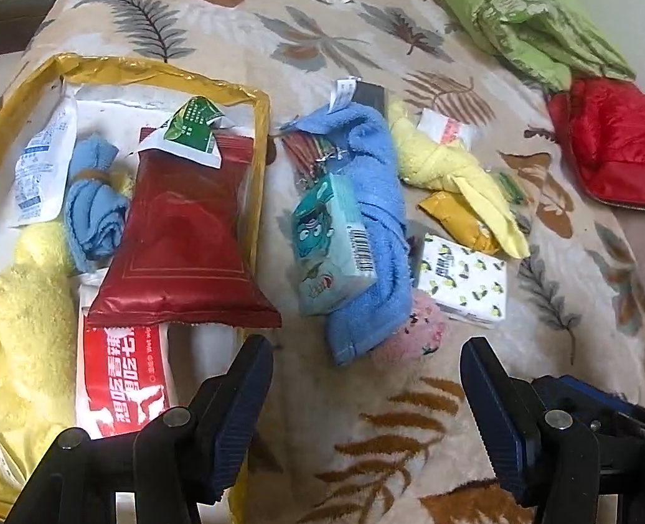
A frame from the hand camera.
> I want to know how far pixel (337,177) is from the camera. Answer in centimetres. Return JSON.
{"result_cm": 23}
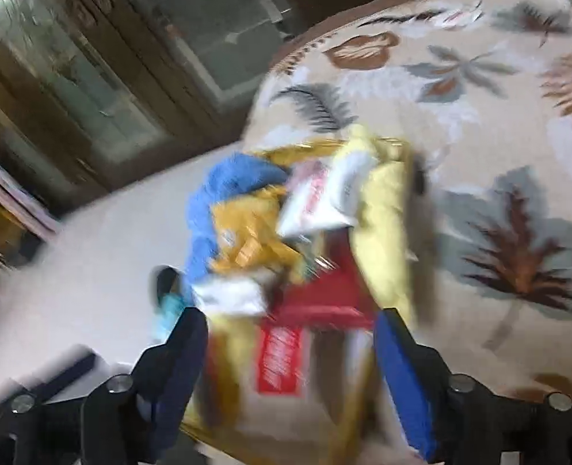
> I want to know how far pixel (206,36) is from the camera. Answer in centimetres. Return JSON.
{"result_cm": 112}
